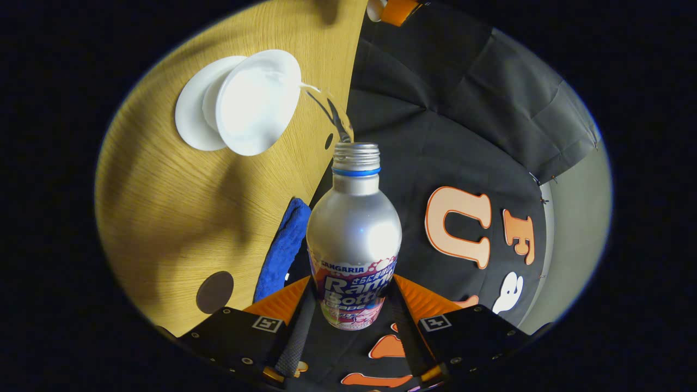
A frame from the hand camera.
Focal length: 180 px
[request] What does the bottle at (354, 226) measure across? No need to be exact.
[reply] About 6cm.
